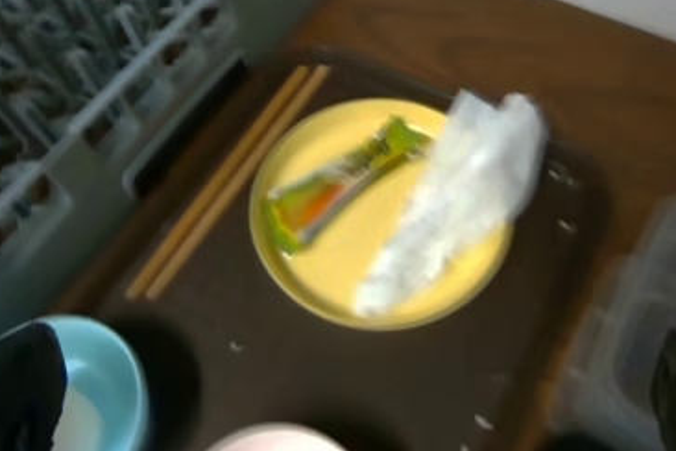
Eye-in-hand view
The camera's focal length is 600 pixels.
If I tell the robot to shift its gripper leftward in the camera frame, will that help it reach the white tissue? no
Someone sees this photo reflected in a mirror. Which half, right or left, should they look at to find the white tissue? left
